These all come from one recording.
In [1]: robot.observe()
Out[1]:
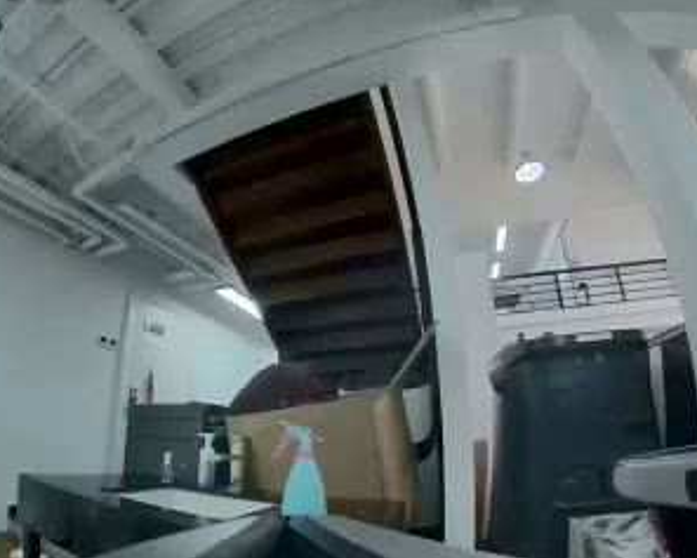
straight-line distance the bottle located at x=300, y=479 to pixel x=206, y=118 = 1.85 metres
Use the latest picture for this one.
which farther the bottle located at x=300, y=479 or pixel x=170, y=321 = pixel x=170, y=321
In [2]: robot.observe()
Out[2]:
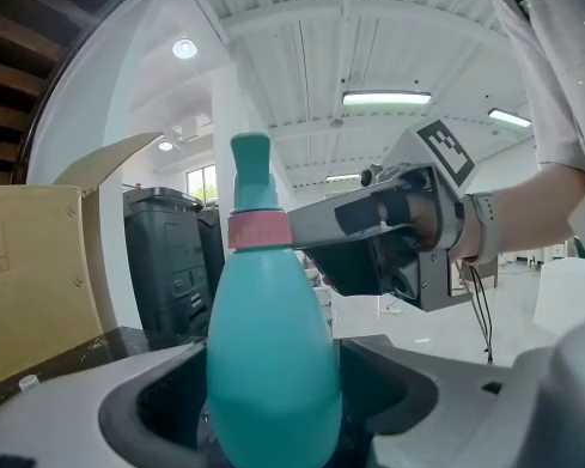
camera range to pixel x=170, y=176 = 4.74 metres
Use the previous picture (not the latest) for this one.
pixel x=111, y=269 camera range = 2.73 metres
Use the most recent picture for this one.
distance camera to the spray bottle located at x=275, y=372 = 0.07 metres
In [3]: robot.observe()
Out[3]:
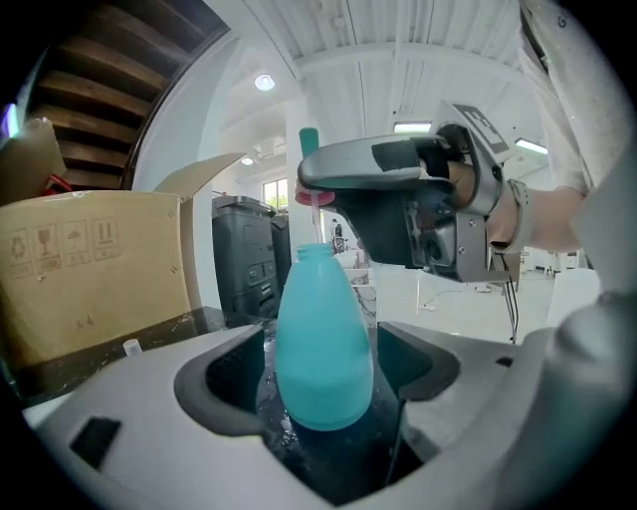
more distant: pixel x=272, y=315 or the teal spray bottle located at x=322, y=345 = pixel x=272, y=315
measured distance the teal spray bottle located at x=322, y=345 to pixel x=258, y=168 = 6.08 metres
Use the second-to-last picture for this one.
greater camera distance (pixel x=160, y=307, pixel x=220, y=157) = pixel x=220, y=157
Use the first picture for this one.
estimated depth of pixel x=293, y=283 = 2.71 metres
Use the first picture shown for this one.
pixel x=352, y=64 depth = 1.61 metres
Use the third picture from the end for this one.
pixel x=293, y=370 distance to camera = 1.31 metres
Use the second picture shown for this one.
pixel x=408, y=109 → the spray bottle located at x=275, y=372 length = 3.52 metres
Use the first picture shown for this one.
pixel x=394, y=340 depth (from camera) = 2.76 metres
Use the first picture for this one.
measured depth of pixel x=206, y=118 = 1.77 metres
